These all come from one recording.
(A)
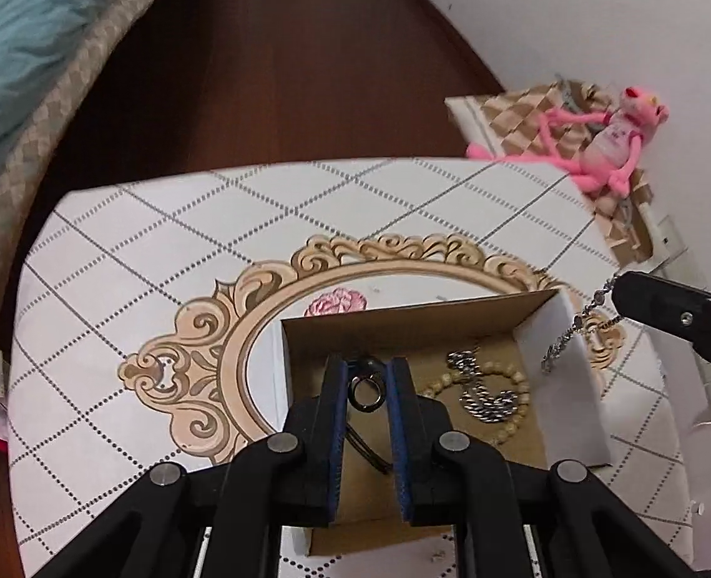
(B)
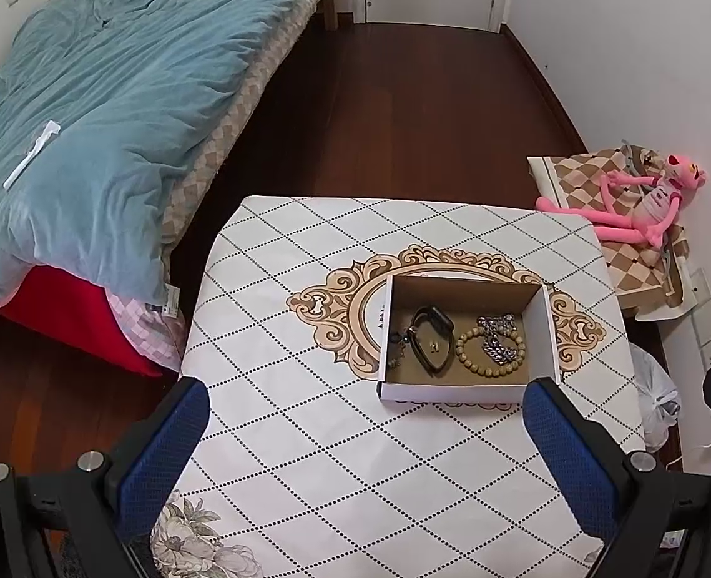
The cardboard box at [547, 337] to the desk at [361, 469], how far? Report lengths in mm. 238 millimetres
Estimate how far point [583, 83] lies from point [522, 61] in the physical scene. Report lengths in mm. 736 millimetres
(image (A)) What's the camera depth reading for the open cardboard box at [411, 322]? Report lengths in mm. 221 millimetres
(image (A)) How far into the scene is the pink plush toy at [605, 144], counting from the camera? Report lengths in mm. 621 millimetres
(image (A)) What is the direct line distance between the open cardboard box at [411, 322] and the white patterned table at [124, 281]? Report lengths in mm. 222 millimetres
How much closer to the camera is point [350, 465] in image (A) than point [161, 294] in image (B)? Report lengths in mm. 285 millimetres
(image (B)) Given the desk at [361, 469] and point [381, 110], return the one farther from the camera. Point [381, 110]
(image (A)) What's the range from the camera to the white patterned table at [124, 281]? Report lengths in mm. 265 millimetres
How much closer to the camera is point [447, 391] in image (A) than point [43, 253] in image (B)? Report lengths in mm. 138 millimetres
